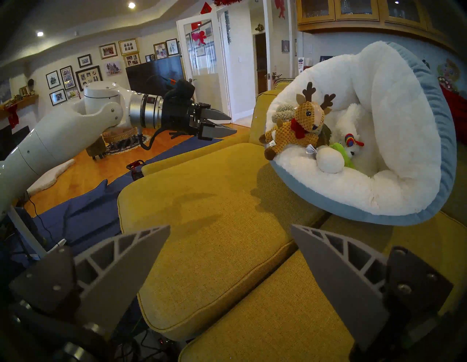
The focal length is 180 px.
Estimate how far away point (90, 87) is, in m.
0.30
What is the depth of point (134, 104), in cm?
34.8
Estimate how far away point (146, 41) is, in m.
3.90
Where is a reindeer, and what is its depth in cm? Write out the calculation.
Position in the image: (302, 131)
Edge pixels: (271, 160), (328, 94)
Size in the image = √((328 − 271)² + (160 − 94)²) = 87 px
Physical size ≈ 20.6 cm
Depth = focal length × physical size ÷ size in the image = 180 × 20.6 ÷ 87 = 42.6 cm
